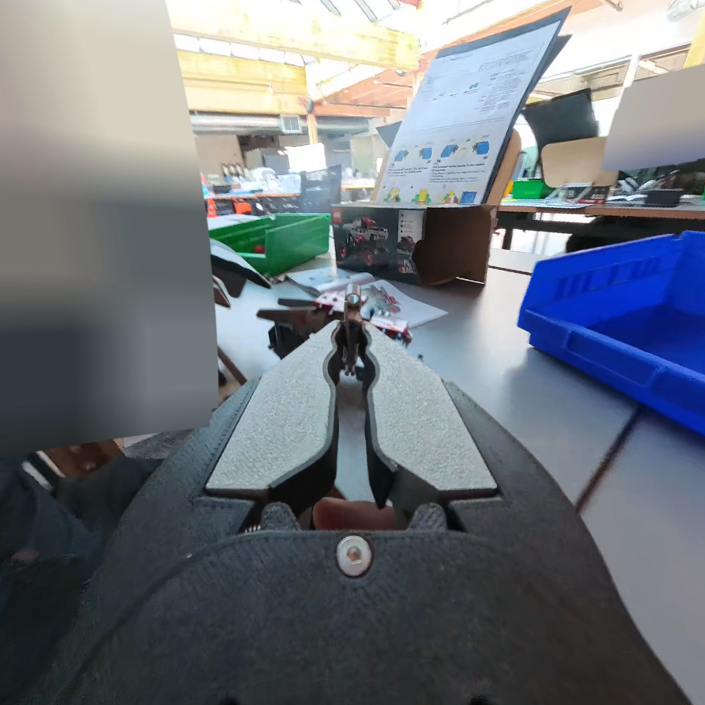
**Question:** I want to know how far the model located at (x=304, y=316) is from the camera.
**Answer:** Approximately 307 mm.

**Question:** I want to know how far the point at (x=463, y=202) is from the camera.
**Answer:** Approximately 610 mm.

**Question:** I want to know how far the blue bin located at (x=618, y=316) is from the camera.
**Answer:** Approximately 415 mm.

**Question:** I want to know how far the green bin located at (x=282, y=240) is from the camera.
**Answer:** Approximately 704 mm.

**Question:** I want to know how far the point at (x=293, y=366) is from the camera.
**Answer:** Approximately 102 mm.

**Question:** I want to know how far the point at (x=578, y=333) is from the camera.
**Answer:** Approximately 292 mm.

